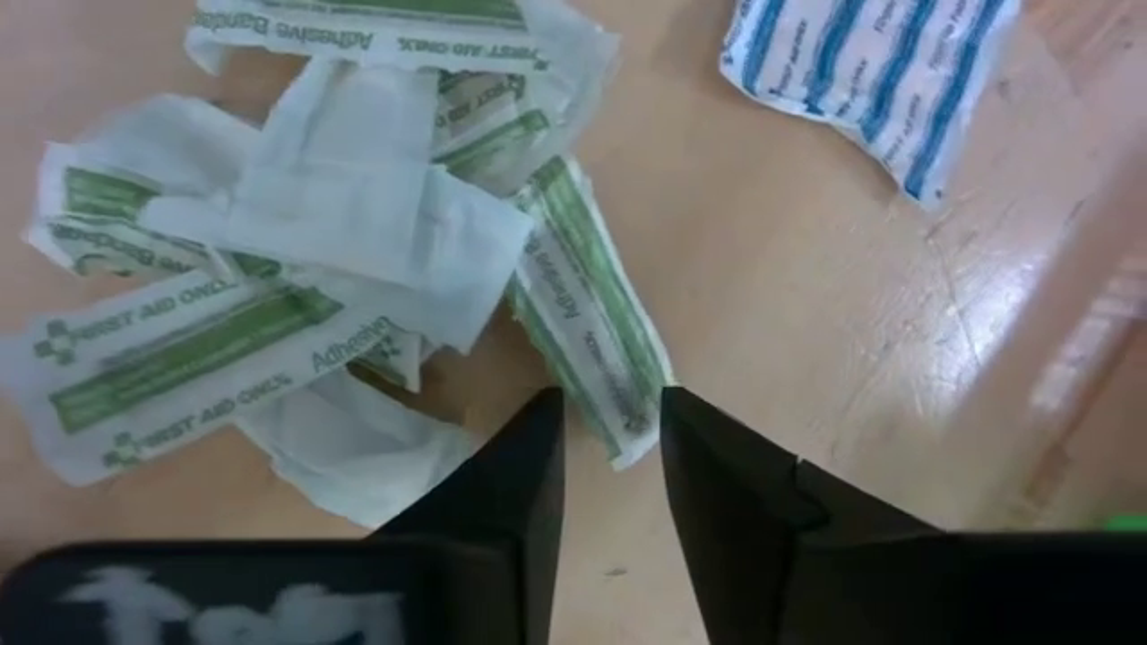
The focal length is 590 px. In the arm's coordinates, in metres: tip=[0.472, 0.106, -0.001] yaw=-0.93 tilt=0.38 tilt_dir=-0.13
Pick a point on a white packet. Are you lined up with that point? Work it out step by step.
White packet: at (579, 310)
Where the gripper would land: (628, 415)
Error right in the image ≈ -0.011 m
Error up in the image ≈ 0.020 m
Image right, in the arm's axes = (cos(yaw), sin(yaw)) = (cos(-0.93), sin(-0.93)) = (0.598, -0.802)
Image up, in the arm's axes = (-sin(yaw), cos(yaw)) = (0.802, 0.598)
Move = error right * image right + error up * image up = -0.011 * (0.598, -0.802) + 0.020 * (0.802, 0.598) = (0.009, 0.021) m
Target = tip + move = (0.472, 0.106) + (0.009, 0.021) = (0.481, 0.127) m
Length of the move = sqrt(0.009^2 + 0.021^2) = 0.023 m
Lined up (within 0.02 m)? 0.023 >= 0.02, so no
